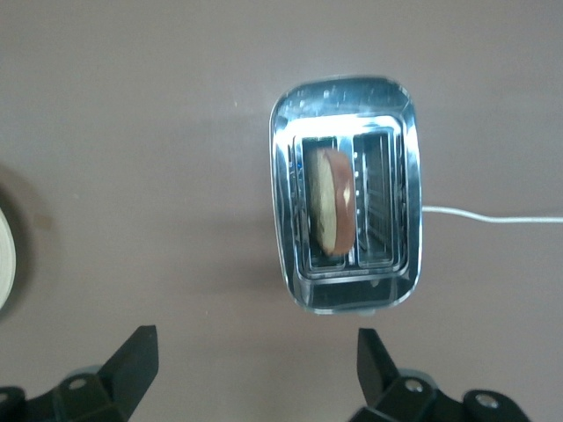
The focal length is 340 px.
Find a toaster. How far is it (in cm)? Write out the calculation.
Pixel: (343, 101)
Edge pixels: (340, 78), (353, 312)
Apparent span = sqrt((353 - 340)**2 + (312 - 78)**2) = 234 px
Real span ~ 24.9 cm
Distance = focal length * real span / apparent span = 340 * 24.9 / 234 = 36.2 cm
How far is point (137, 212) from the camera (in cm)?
54.4
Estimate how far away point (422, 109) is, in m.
0.520
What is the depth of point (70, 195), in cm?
54.1
